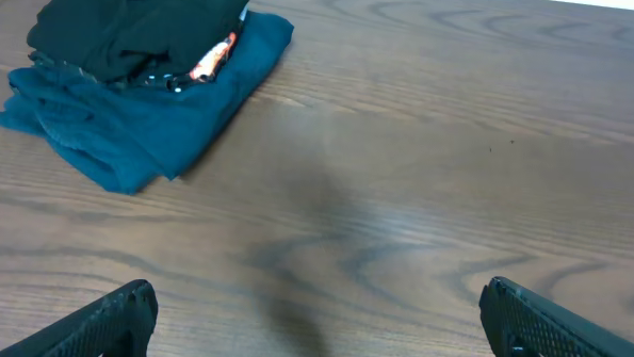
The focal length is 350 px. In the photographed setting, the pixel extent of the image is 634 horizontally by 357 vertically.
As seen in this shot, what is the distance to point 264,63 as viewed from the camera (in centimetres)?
45.8

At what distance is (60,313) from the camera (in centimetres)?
33.1

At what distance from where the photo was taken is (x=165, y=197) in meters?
0.398

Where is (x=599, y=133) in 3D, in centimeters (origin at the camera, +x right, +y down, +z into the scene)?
(40.3, -6.4, 48.3)

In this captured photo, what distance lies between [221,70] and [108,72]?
12.7 centimetres

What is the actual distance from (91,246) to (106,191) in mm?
66

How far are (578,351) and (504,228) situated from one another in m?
0.380

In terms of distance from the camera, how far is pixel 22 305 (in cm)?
33.3

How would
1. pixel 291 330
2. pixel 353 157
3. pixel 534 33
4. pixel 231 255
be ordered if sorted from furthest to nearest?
pixel 534 33
pixel 353 157
pixel 231 255
pixel 291 330

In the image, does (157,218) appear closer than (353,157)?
Yes

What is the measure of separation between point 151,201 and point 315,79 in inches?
10.88

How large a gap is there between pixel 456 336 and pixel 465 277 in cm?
6.1

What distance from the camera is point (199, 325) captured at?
333 millimetres

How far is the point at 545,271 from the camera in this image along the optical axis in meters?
0.377

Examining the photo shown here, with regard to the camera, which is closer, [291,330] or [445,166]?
[291,330]

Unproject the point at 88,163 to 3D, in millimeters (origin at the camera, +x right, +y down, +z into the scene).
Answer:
(-258, -17, 391)

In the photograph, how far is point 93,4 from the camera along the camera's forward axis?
410 millimetres

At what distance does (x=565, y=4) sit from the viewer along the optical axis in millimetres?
638

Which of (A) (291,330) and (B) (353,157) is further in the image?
(B) (353,157)

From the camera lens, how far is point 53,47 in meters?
0.401

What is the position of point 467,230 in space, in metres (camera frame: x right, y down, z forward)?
(0.173, 0.060, 0.397)

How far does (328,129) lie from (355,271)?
190 millimetres

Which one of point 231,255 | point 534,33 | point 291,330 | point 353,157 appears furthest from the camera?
point 534,33
